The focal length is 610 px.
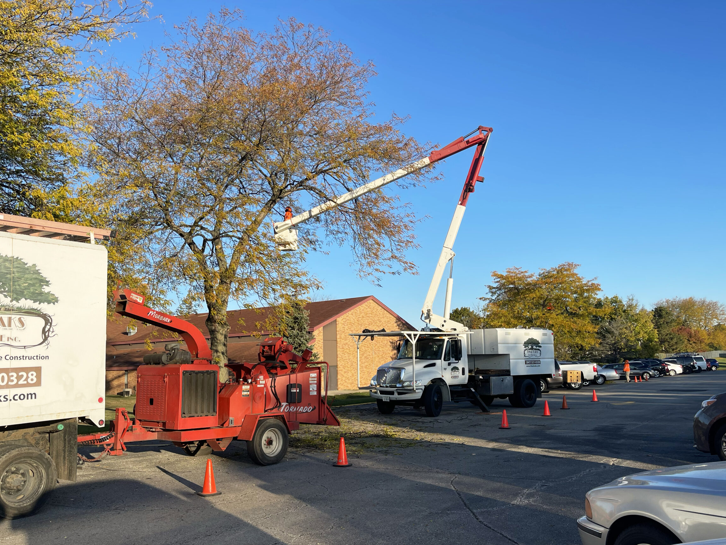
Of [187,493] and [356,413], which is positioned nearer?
[187,493]

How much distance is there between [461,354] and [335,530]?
49.5 ft

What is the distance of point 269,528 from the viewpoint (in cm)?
727

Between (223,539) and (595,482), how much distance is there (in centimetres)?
580

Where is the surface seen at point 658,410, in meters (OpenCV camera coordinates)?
(10.22, 4.75, 21.08)

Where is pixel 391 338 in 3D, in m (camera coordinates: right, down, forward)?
(2.14, 4.90, 45.16)

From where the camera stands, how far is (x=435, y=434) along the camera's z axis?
628 inches

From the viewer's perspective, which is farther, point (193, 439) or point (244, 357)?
point (244, 357)

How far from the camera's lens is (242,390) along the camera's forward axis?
37.6 ft

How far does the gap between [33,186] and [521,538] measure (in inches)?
503

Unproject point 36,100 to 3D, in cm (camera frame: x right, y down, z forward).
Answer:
(-686, -362, 1262)

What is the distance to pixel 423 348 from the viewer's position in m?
21.2

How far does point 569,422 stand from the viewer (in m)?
18.3

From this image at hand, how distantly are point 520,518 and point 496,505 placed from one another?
0.69m

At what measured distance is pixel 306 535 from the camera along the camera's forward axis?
698 centimetres

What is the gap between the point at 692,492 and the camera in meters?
4.36

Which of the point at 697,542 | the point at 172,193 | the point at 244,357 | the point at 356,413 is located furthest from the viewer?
the point at 244,357

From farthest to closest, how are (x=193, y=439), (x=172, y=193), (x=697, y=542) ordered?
(x=172, y=193)
(x=193, y=439)
(x=697, y=542)

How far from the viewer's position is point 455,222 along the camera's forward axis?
23104mm

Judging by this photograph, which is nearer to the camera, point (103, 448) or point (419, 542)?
point (419, 542)

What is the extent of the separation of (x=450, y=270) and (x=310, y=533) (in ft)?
54.4

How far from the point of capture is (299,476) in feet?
34.7

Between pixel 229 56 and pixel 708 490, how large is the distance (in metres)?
16.8
